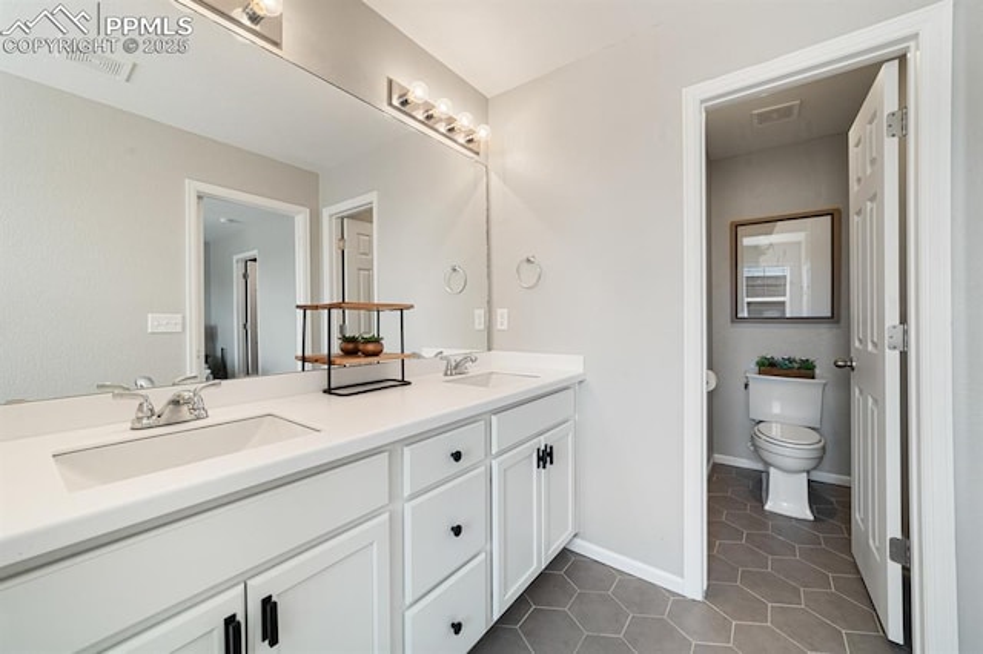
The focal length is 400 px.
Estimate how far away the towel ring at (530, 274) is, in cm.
211.7
